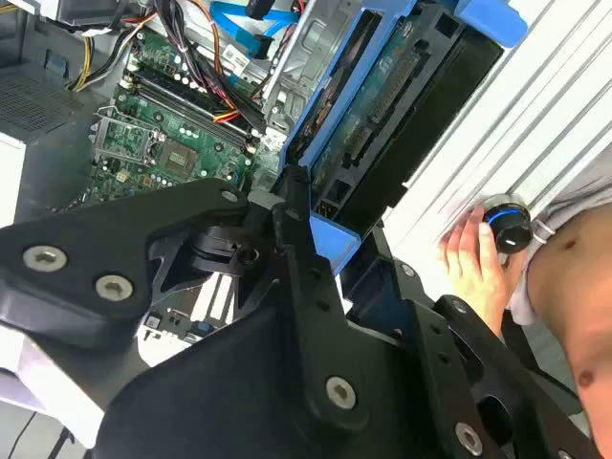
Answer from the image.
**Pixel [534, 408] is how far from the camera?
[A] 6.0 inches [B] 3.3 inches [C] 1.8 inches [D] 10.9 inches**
[B] 3.3 inches

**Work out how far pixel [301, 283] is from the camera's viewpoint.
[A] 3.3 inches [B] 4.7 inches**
[A] 3.3 inches

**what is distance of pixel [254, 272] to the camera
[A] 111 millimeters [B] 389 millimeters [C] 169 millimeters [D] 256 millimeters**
[A] 111 millimeters

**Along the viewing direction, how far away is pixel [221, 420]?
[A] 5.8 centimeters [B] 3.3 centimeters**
[A] 5.8 centimeters

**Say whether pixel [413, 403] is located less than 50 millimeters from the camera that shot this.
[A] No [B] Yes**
[A] No

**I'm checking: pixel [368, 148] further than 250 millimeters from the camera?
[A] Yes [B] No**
[B] No

